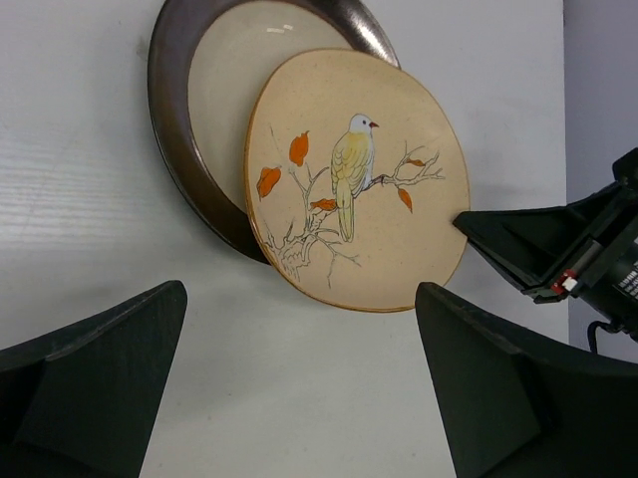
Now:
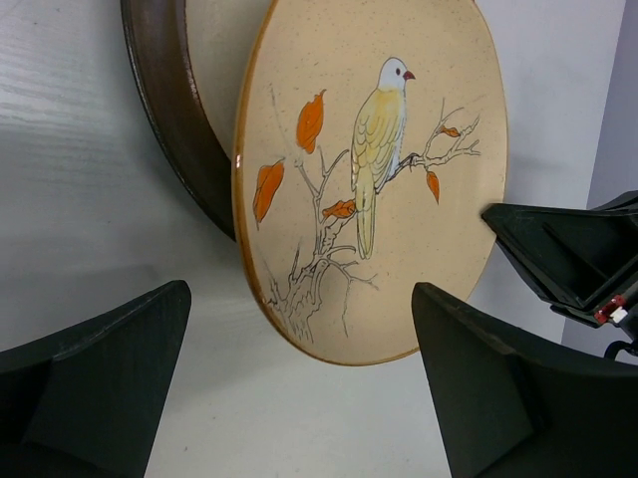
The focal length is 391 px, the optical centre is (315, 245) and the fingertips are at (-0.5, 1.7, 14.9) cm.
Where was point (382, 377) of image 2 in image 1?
[382, 375]
